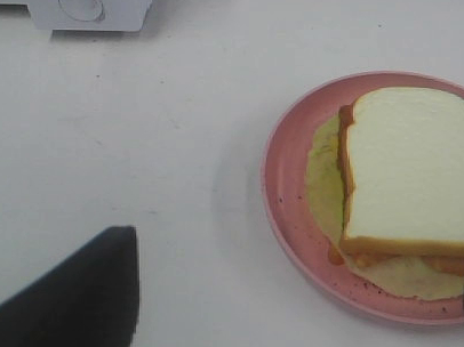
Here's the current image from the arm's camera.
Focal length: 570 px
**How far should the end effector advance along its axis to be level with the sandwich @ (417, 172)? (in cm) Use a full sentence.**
In the gripper's forward direction, the gap from the tips to the sandwich @ (417, 172) measures 23.7 centimetres.

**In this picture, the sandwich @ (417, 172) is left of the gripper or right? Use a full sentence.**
Relative to my fingers, the sandwich @ (417, 172) is on my right.

